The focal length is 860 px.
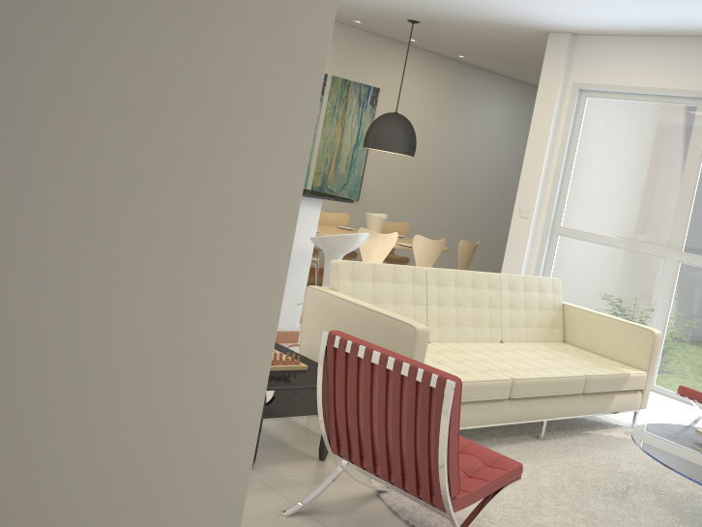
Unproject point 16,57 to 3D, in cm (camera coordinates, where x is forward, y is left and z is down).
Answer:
(155, 61, -38)

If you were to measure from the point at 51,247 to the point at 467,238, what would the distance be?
1146 cm

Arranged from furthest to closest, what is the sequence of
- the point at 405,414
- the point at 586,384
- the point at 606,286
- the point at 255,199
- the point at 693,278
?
1. the point at 606,286
2. the point at 693,278
3. the point at 586,384
4. the point at 405,414
5. the point at 255,199

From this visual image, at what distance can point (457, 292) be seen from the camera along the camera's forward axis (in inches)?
233

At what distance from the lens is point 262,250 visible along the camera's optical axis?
201cm

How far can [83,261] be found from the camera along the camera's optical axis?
1725 mm

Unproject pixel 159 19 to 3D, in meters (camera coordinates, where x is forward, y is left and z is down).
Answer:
(1.71, 0.39, -0.50)

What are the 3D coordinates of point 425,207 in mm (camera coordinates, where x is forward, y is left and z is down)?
(12154, -1065, -800)

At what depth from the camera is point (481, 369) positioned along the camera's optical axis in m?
5.24

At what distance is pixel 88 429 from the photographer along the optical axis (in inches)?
71.5

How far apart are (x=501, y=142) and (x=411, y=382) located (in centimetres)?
1009

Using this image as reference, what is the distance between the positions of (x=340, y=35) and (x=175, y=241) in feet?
29.9

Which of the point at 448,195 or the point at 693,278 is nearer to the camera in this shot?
the point at 693,278

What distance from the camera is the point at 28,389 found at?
171 centimetres

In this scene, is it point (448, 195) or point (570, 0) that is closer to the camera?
point (570, 0)

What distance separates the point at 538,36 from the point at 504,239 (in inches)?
194

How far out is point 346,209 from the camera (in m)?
11.2

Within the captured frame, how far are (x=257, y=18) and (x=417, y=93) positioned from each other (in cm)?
993

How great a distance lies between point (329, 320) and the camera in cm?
506

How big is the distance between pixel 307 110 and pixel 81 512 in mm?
1020

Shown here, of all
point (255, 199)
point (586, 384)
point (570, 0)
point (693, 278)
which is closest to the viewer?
point (255, 199)

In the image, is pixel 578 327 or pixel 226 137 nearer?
pixel 226 137

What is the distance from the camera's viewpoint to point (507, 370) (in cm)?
538
